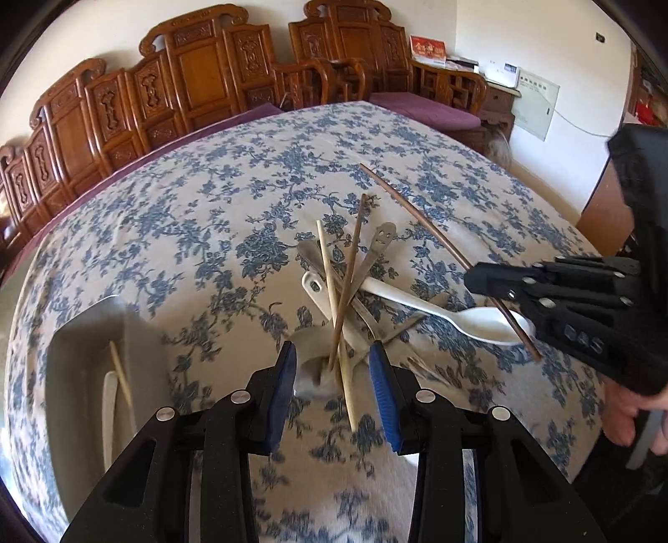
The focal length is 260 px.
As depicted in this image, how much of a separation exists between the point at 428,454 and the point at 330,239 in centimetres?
20.9

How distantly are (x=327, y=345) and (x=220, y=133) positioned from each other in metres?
0.559

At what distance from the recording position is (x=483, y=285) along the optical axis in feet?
0.470

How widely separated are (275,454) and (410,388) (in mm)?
105

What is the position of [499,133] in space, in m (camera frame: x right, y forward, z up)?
(1.050, 1.163, 0.957)

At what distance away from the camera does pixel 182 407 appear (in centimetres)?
14.8

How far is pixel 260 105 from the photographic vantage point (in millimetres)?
954

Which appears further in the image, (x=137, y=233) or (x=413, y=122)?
(x=413, y=122)

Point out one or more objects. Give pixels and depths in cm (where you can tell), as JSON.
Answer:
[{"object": "white spoon", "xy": [109, 409]}, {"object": "grey tray", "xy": [84, 343]}, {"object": "pale chopstick", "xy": [119, 372]}, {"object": "metal spoon bowl", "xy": [311, 347], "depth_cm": 16.7}]

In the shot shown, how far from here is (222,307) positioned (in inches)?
7.87

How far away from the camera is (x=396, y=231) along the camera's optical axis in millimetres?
248

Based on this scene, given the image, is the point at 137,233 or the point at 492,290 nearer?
the point at 492,290

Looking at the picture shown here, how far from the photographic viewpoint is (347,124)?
0.449 metres

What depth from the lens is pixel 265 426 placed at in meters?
0.069

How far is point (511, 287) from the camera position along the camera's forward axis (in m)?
0.122

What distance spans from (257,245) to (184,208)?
0.500ft

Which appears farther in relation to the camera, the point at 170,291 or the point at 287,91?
the point at 287,91

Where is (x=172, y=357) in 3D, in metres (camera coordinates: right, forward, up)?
(-0.130, 0.172, -0.059)
